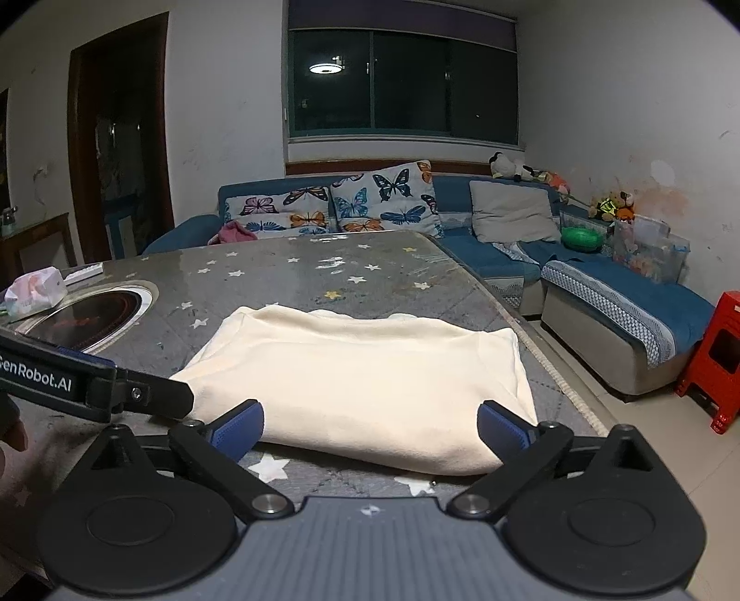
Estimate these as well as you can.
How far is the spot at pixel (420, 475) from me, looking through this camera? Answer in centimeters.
18.7cm.
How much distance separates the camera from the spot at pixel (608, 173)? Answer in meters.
1.740m.
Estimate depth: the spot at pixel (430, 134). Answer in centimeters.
259.6cm.
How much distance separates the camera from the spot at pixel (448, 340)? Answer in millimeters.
283mm.
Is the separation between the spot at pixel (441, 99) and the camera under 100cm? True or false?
False.
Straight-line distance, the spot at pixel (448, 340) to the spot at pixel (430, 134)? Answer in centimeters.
284.4cm.
